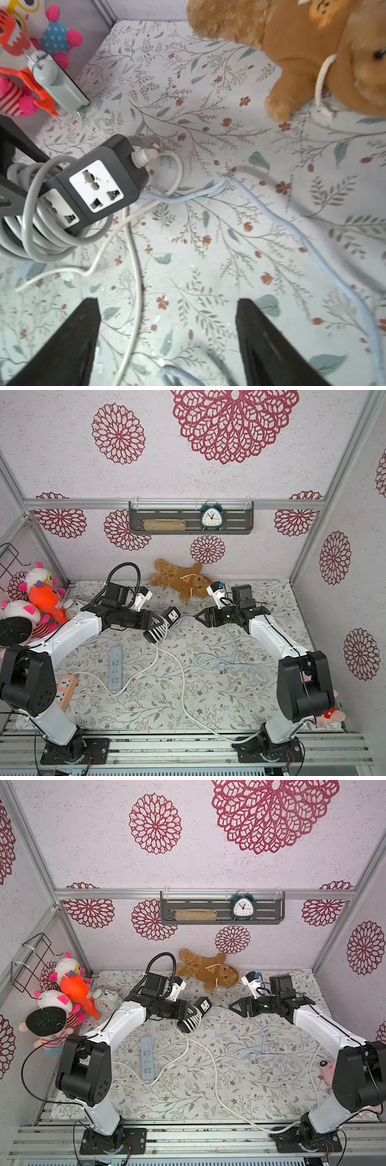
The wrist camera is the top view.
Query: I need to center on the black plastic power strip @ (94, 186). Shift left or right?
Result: left
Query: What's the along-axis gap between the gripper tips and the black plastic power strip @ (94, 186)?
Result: 9.5 cm
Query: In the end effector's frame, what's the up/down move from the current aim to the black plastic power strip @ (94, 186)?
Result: 1.1 cm up
